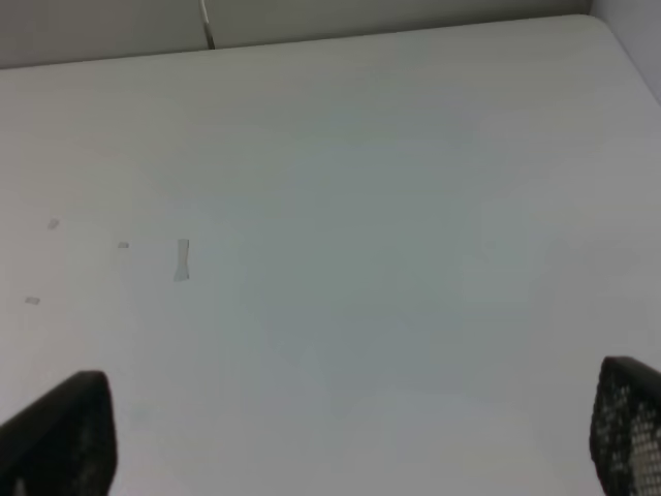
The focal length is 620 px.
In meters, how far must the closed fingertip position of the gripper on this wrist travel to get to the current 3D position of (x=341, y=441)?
0.264

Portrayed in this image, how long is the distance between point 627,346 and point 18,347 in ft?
1.328

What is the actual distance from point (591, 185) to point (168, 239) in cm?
33.4

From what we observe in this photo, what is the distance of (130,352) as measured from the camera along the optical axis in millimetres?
423

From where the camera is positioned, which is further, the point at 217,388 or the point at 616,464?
the point at 217,388

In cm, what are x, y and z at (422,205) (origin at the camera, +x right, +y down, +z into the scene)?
(7.5, -3.7, 49.3)

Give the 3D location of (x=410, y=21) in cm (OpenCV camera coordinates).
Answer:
(8.7, -24.4, 66.4)

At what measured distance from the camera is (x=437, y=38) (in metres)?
0.646

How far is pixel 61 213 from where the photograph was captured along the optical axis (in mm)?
518

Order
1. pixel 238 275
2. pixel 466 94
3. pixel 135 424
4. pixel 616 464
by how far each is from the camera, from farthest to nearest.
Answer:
1. pixel 466 94
2. pixel 238 275
3. pixel 135 424
4. pixel 616 464

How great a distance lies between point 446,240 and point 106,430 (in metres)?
0.377

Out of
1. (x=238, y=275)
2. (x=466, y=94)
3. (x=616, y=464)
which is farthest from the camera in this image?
(x=466, y=94)

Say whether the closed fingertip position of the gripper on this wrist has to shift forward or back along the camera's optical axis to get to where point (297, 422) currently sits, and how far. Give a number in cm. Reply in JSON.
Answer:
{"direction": "forward", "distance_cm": 26.1}

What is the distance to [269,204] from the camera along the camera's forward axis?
50.7cm

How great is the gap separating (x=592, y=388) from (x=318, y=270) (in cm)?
19.6

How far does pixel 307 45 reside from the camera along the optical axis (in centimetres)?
65.6

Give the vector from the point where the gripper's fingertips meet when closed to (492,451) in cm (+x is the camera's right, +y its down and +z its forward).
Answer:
(8.9, 8.4, 24.1)

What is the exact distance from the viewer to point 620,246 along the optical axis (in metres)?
0.451

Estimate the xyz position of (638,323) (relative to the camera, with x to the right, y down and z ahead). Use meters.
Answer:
(0.201, 0.047, 0.408)

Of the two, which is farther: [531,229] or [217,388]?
[531,229]

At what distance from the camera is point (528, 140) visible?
53.3 cm

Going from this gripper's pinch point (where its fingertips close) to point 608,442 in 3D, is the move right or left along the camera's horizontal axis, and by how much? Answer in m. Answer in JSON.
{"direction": "right", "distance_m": 0.046}

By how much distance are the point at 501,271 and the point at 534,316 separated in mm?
42

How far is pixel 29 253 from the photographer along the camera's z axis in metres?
0.491

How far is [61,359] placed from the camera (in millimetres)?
424

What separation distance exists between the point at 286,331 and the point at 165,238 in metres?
0.136

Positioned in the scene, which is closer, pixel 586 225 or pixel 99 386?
pixel 99 386
